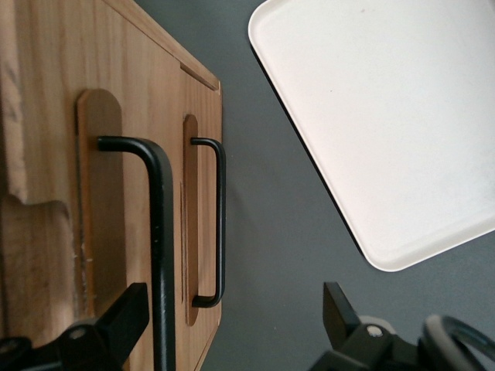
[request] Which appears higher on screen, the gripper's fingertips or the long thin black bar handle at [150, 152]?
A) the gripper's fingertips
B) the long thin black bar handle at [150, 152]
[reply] B
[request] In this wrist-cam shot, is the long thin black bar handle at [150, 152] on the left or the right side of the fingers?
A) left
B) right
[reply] A
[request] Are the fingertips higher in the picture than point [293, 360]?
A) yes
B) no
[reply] A
